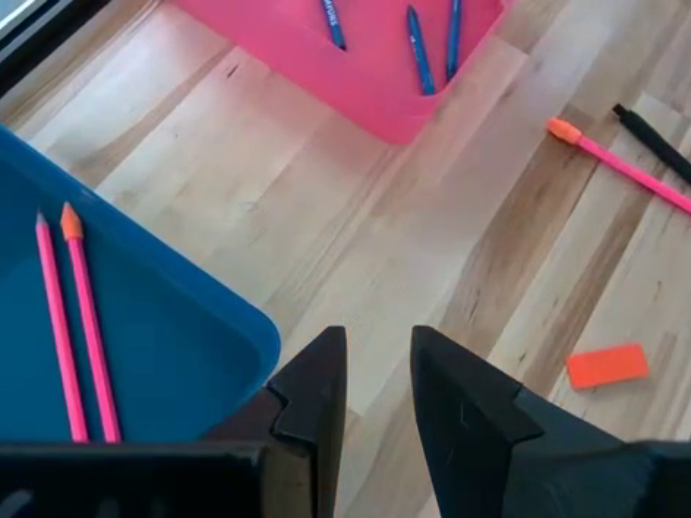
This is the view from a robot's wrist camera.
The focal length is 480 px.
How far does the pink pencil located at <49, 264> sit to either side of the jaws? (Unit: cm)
Just about 19.0 cm left.

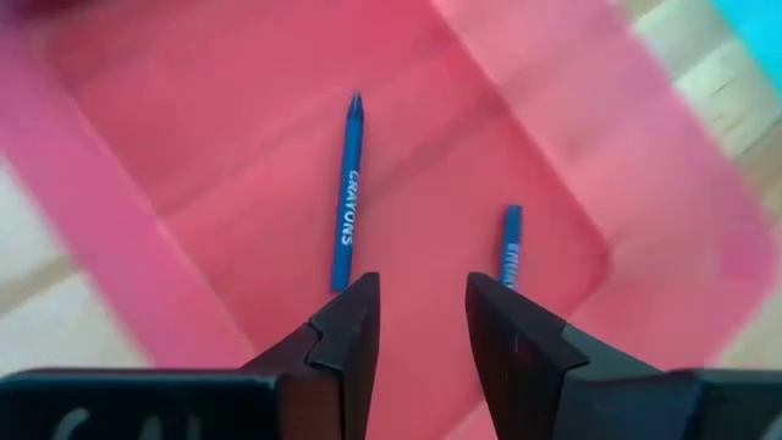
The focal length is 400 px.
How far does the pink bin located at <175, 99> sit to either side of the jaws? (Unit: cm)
Just about 10.5 cm left.

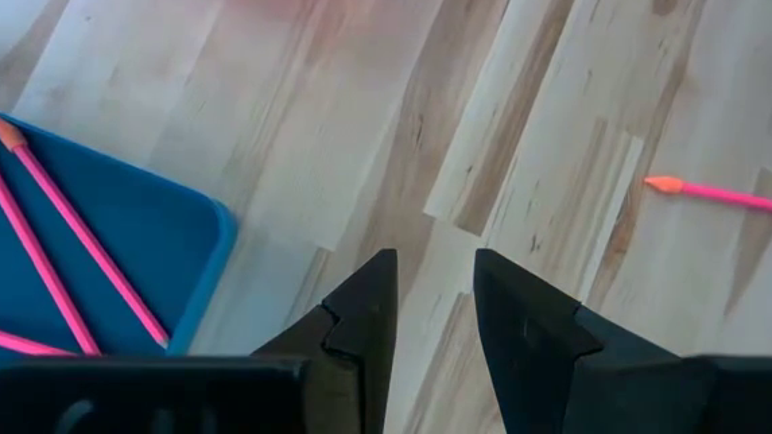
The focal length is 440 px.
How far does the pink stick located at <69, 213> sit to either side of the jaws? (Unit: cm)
Just about 22.0 cm left.

